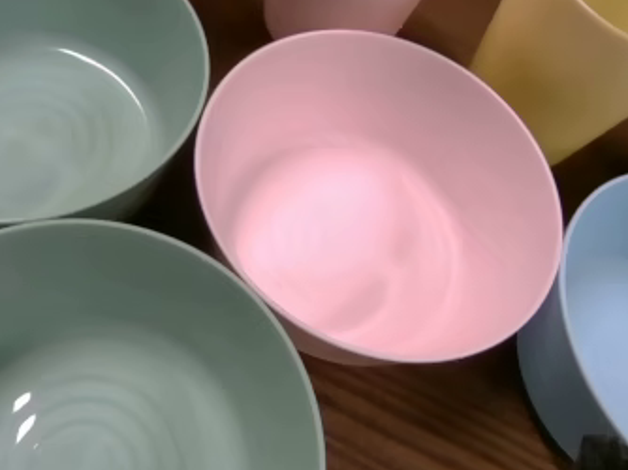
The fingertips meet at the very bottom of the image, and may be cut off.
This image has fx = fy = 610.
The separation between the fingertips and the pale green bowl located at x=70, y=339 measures 11.6 cm.
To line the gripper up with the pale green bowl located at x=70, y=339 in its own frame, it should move 6.6 cm left and 3.7 cm down.
